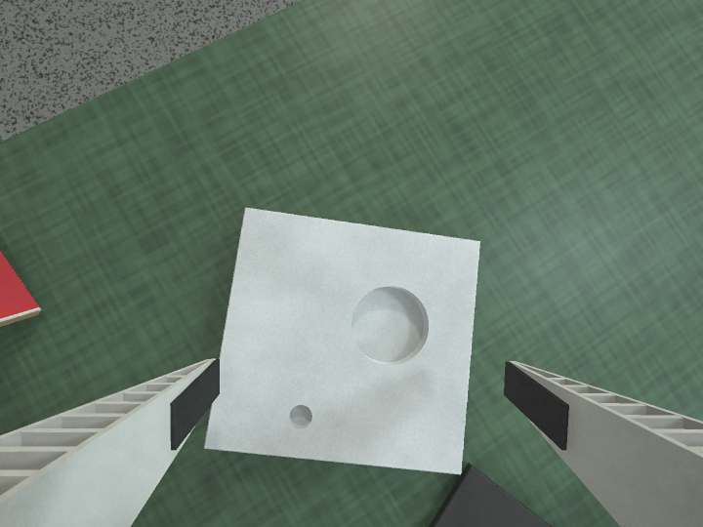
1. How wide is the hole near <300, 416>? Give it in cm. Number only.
1
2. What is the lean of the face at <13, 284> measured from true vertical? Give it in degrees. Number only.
35
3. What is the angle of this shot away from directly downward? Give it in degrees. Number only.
8
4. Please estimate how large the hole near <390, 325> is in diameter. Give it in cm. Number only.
4
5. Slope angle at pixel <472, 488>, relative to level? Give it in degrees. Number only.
9
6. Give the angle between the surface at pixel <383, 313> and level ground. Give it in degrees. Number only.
0
